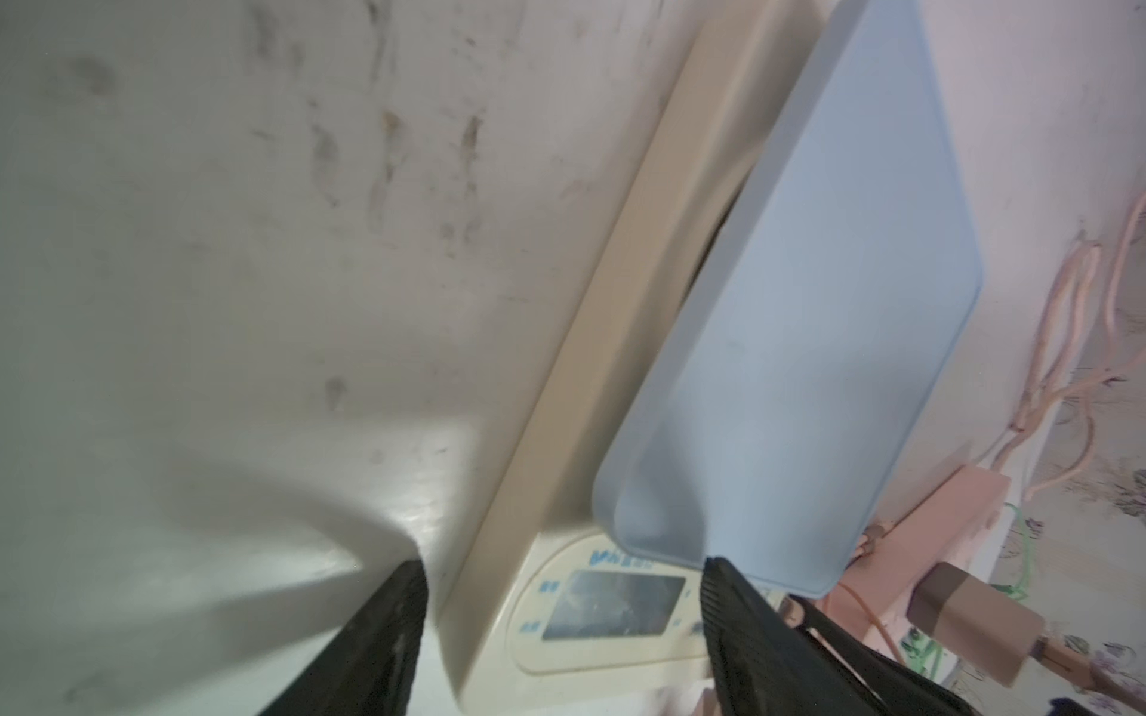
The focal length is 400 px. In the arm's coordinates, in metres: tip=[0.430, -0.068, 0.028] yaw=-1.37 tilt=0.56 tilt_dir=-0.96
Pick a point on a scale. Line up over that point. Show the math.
Scale: pixel (567, 620)
Where the gripper would land: (567, 580)
Gap right in the image ~ 0.000 m
Gap up in the image ~ -0.011 m
Image right, in the arm's axes = (cos(yaw), sin(yaw)) = (cos(-1.37), sin(-1.37)) = (0.199, -0.980)
Image up, in the arm's axes = (-sin(yaw), cos(yaw)) = (0.980, 0.199)
Move = gap right * image right + gap up * image up = 0.000 * (0.199, -0.980) + (-0.011) * (0.980, 0.199) = (-0.011, -0.002) m
Goal = tip + move = (0.430, -0.068) + (-0.011, -0.002) = (0.419, -0.070) m
Length of the move = sqrt((-0.011)**2 + (-0.002)**2) = 0.011 m
Lined up before moving (within 0.02 m)? 0.011 < 0.02, so yes
